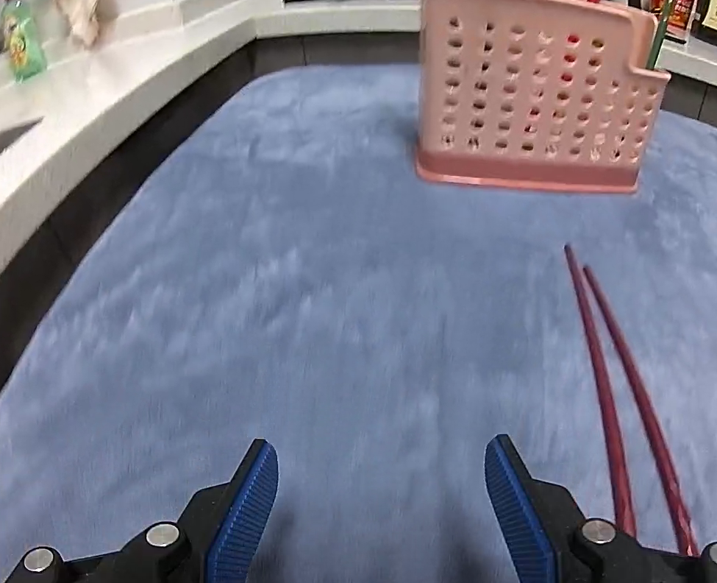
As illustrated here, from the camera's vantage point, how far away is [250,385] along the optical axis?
0.204m

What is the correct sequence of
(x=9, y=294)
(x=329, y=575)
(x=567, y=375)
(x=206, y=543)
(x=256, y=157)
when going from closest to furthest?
(x=206, y=543)
(x=329, y=575)
(x=567, y=375)
(x=9, y=294)
(x=256, y=157)

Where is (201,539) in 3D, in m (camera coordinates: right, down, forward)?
(-0.031, 0.048, 0.075)

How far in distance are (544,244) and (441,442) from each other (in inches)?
5.97

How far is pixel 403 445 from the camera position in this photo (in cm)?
17.9

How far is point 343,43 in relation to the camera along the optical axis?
25.91 inches

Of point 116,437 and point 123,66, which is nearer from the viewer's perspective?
point 116,437

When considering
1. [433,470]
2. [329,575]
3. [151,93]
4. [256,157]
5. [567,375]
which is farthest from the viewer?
[151,93]

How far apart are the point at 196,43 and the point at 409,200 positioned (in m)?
0.425

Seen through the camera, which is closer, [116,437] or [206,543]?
[206,543]

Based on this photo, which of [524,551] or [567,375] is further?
[567,375]

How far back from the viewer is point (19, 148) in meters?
0.328

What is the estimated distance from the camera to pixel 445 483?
0.166m

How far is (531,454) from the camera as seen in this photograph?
0.172 meters

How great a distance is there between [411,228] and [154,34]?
0.672 m

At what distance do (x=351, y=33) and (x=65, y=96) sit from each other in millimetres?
437

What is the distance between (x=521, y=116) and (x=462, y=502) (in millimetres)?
242

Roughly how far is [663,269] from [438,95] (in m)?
0.188

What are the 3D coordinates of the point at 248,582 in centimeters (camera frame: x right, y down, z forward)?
(-4.3, 10.7, 14.0)

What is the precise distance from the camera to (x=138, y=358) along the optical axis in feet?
0.715

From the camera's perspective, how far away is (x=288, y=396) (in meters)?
0.198

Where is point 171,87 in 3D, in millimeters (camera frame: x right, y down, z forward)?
(-216, -237, 454)

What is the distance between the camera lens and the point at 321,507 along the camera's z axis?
6.35 inches
